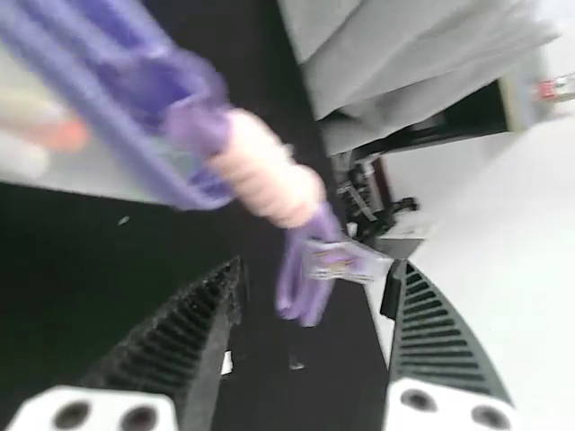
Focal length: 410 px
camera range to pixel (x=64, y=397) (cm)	8
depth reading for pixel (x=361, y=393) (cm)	56
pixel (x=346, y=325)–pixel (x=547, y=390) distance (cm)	44
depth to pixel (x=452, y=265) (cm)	126
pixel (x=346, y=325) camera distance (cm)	55
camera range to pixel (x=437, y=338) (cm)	9
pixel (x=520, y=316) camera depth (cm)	92
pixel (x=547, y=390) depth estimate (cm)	72
